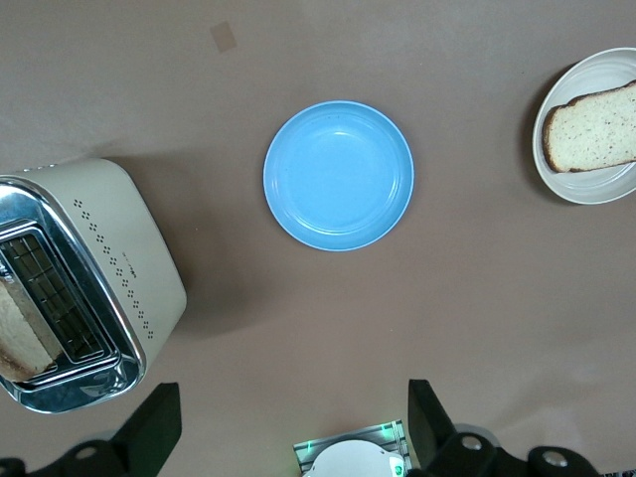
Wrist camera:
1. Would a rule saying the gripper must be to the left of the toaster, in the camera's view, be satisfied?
No
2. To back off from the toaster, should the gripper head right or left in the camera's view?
Right
